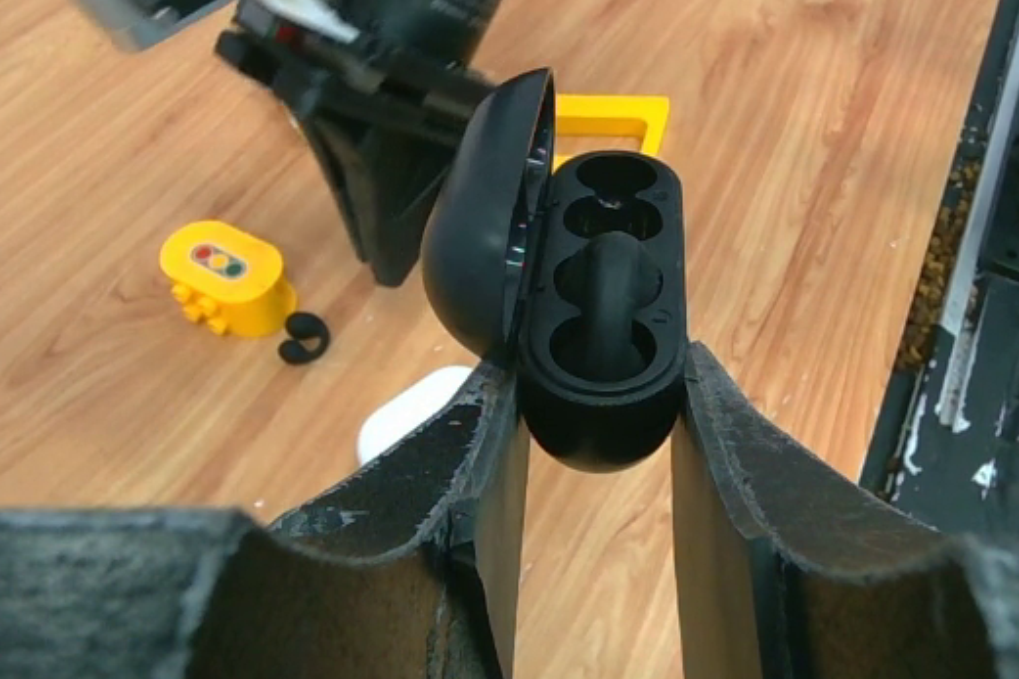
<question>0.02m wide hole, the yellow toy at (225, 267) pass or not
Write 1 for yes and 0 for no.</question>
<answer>0</answer>
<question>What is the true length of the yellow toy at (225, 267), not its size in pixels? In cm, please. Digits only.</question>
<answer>6.8</answer>
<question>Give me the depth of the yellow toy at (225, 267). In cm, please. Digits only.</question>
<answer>40.6</answer>
